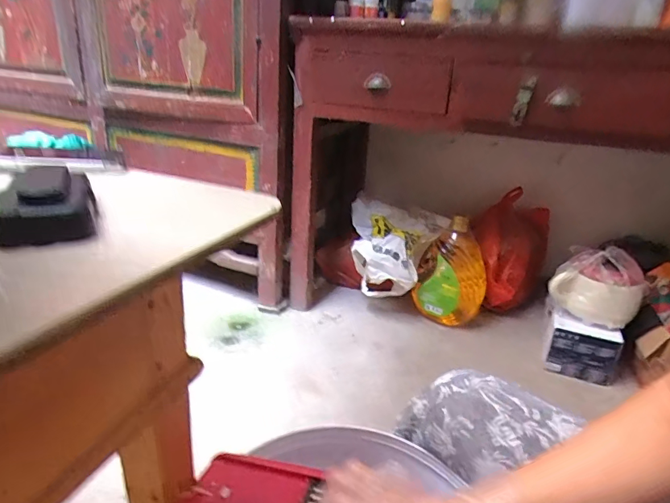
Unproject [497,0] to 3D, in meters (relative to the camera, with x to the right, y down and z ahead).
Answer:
(0.480, -0.740, 1.301)

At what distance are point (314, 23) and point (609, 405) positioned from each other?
1208 millimetres

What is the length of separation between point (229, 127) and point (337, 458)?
3.093 ft

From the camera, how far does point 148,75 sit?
47.66 inches

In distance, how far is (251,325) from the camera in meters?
1.32

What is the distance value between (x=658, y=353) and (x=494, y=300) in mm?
423

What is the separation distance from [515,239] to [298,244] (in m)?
0.68

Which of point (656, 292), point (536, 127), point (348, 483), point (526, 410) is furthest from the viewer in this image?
point (656, 292)

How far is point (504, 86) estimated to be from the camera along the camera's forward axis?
1.10 meters

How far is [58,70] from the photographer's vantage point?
130.4 cm

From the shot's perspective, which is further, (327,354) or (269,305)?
(269,305)

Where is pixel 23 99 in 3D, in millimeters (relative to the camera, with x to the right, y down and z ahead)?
(-1003, -489, 1420)

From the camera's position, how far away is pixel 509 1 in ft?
4.22

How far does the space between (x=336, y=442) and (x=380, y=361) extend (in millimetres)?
708

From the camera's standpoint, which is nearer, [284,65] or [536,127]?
[536,127]

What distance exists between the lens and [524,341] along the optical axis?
1.26 m

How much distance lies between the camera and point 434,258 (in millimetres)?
1378

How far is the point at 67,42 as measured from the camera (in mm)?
1249

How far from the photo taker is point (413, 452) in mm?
514

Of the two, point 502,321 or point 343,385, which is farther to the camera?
point 502,321

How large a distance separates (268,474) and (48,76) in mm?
1418

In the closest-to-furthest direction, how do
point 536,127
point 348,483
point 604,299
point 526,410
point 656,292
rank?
point 348,483, point 526,410, point 536,127, point 604,299, point 656,292

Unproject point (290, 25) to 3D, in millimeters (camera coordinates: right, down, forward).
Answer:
(-107, -540, 1057)
